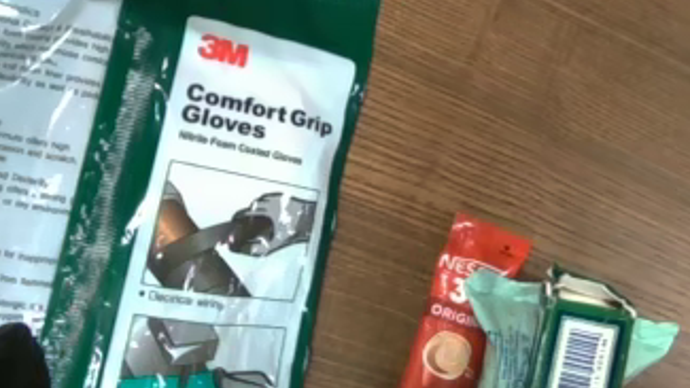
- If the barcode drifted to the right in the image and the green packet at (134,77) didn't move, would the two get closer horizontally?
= no
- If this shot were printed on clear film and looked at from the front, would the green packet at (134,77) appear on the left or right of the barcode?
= left
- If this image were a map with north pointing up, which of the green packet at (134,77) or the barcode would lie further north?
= the green packet
